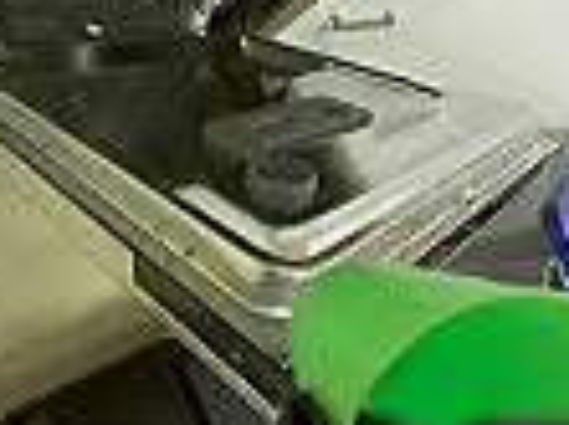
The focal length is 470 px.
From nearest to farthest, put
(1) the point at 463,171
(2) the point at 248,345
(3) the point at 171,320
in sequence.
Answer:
1. (2) the point at 248,345
2. (3) the point at 171,320
3. (1) the point at 463,171

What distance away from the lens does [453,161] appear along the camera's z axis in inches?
17.65

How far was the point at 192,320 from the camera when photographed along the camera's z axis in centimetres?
30.4

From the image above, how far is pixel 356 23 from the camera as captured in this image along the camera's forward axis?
3.375 feet

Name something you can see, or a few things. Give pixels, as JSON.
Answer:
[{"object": "dishwasher", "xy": [248, 151]}, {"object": "small green bowl", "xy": [469, 355]}]

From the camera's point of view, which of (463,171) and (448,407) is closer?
(448,407)

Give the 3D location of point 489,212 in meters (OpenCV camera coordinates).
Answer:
(0.194, 0.000, 0.470)

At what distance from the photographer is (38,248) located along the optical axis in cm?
77.2

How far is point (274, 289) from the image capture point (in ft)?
0.93

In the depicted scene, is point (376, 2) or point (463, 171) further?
point (376, 2)

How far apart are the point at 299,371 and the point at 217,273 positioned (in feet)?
0.49

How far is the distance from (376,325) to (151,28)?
87.0 centimetres

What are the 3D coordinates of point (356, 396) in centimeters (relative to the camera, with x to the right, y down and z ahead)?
(1.9, 5.0, 12.8)

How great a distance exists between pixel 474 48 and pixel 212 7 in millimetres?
597

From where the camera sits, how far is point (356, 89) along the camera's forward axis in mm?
671

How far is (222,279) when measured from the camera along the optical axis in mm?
301

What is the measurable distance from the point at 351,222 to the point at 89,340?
65.6 centimetres

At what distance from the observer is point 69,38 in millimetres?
742
